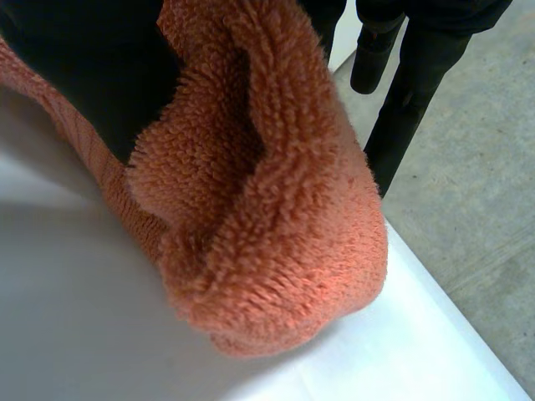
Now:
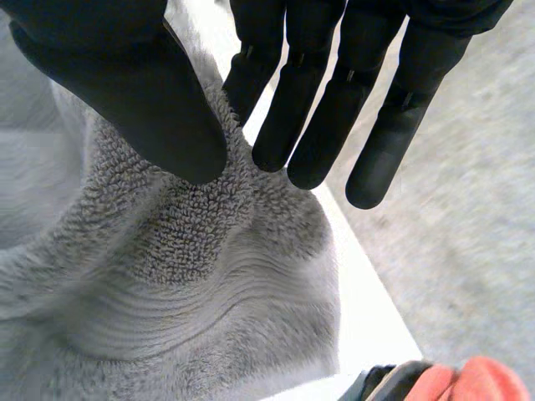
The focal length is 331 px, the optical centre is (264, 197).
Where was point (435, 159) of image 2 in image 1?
out of view
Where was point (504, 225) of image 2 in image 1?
out of view
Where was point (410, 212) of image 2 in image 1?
out of view
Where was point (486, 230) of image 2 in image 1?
out of view
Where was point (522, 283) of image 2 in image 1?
out of view
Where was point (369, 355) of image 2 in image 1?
out of view
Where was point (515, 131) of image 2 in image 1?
out of view
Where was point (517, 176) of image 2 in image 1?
out of view
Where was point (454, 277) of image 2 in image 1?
out of view
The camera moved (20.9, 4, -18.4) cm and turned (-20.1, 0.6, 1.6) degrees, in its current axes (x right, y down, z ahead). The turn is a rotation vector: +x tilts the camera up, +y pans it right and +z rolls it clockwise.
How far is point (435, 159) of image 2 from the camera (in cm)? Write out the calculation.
Same point in image 1: out of view, so can't triangulate
Estimated depth ≈ 63.3 cm
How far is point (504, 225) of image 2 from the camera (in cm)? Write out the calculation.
Same point in image 1: out of view, so can't triangulate
Estimated depth ≈ 56.9 cm
